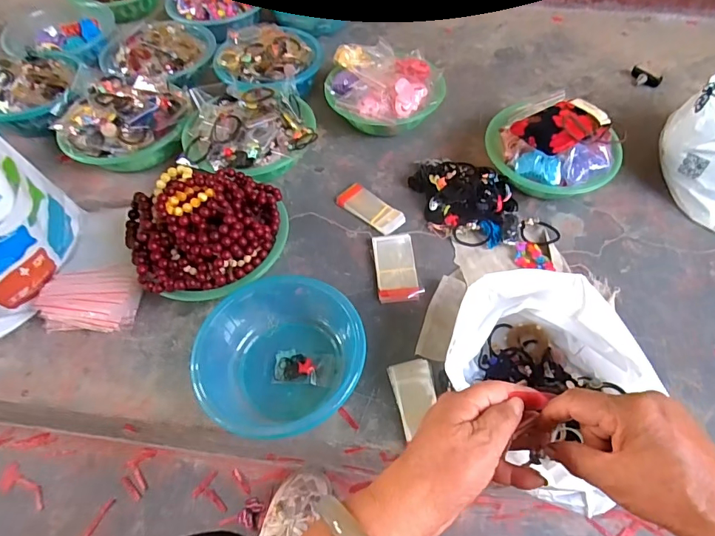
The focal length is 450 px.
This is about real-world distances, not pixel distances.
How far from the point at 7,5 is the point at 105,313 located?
3.880 feet

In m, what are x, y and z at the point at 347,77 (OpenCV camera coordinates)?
(-0.015, -0.386, 0.930)

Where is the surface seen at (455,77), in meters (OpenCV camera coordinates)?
(0.233, -0.445, 1.052)

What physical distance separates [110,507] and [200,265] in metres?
0.444

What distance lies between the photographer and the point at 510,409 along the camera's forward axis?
0.293m

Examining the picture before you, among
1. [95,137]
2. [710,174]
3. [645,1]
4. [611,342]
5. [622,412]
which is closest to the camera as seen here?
[622,412]

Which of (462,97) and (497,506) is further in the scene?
(462,97)

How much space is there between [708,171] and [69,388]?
42.54 inches

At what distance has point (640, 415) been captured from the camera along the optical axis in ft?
0.822

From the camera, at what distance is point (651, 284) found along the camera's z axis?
0.703m

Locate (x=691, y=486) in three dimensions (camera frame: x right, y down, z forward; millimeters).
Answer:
(183, 120, 227)

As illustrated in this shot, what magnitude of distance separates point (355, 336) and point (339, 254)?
204 mm

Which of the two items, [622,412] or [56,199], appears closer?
[622,412]

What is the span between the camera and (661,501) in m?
0.232

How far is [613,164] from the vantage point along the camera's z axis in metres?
0.764

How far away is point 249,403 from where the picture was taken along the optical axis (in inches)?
25.06

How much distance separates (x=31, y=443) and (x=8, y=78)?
0.698 m

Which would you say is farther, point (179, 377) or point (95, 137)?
point (95, 137)

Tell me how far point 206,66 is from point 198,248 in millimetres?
540

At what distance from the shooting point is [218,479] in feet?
2.538

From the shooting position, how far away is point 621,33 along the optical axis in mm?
1155

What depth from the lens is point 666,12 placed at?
3.859 ft

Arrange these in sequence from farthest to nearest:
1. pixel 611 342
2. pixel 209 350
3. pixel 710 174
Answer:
1. pixel 710 174
2. pixel 209 350
3. pixel 611 342
